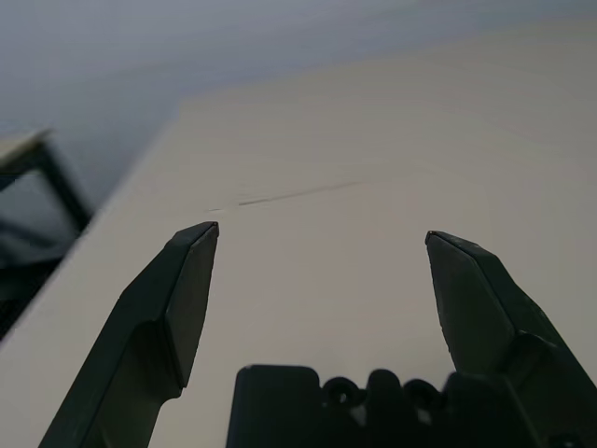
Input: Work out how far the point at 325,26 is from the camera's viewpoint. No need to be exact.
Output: 89cm
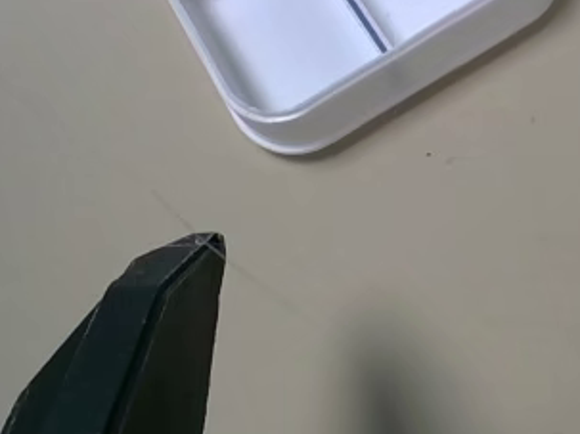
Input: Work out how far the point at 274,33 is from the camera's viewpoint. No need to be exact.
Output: 19cm
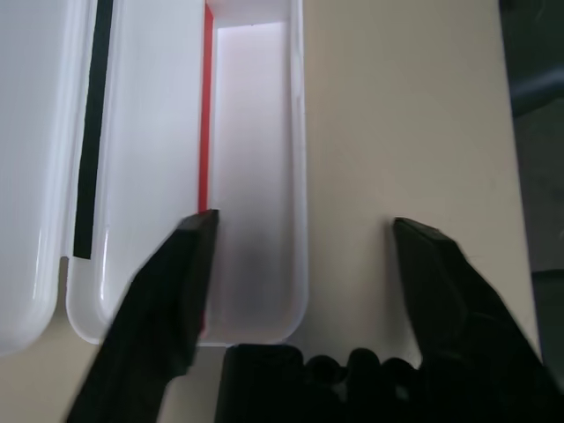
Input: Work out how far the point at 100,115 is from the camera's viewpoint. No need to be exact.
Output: 15cm
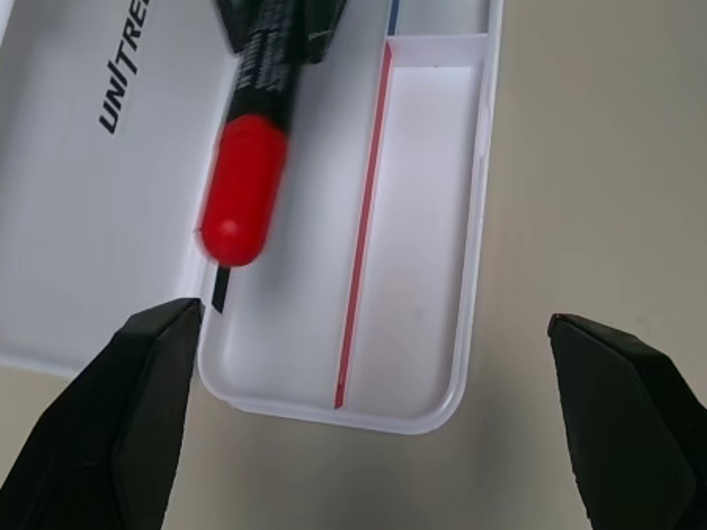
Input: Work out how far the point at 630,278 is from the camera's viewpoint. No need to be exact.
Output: 20cm
